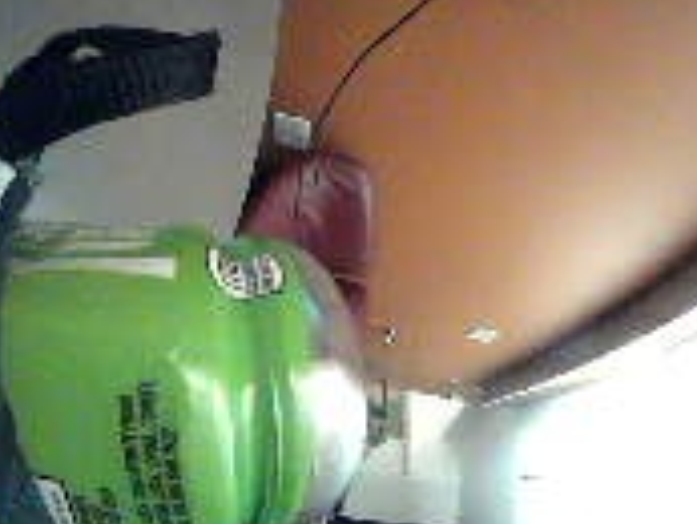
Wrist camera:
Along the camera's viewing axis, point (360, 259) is 105.6cm out.
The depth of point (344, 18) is 55.8cm.
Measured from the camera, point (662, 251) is 68.3cm away.
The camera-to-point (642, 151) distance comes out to 50.8cm.
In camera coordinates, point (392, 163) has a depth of 82.7cm.
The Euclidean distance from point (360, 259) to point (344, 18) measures 72.8cm.
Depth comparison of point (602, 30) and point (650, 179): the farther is point (650, 179).
